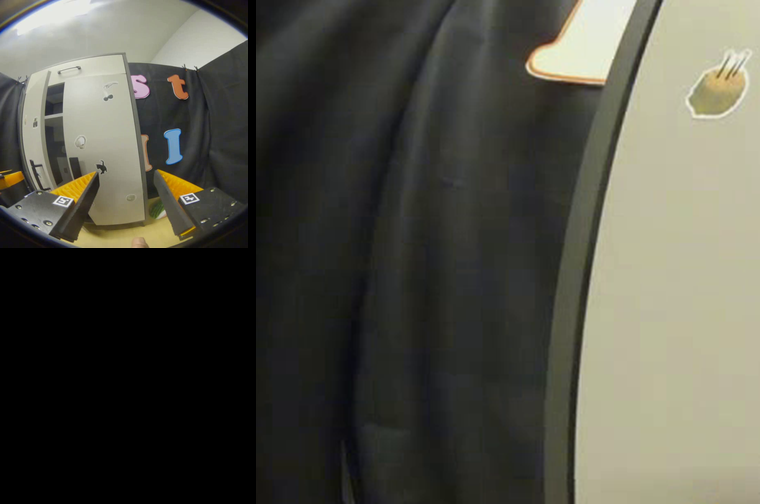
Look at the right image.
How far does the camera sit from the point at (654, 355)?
26.7 cm.
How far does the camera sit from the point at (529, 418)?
70.3 cm.
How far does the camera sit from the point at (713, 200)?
25.9 cm.
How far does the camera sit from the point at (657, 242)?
27.7 cm.
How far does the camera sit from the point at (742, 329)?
23.4 cm.
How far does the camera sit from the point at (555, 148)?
70.7 cm.
